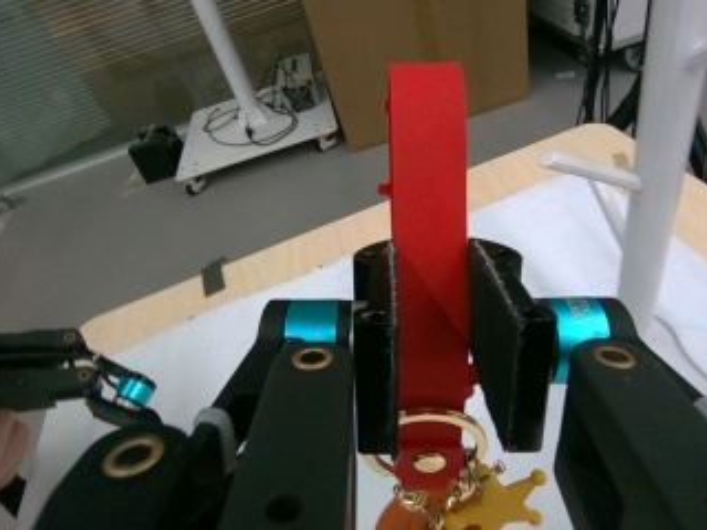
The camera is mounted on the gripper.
Who's farther from the camera here, point (500, 93) or point (210, 126)? point (210, 126)
Could you estimate how far point (270, 341) is from the camera, in m? Number only. 0.08
Need depth of point (270, 109) from the camera. Report lengths in m. Number only. 2.05
What is the direct line distance between point (500, 93) and point (270, 341), in m? Number only. 1.89
What's the distance to point (244, 208) from the camera position, in m? Number only. 1.72
By how much does the camera's distance to point (507, 215) exceed its distance to point (652, 391), in m? Number only. 0.35
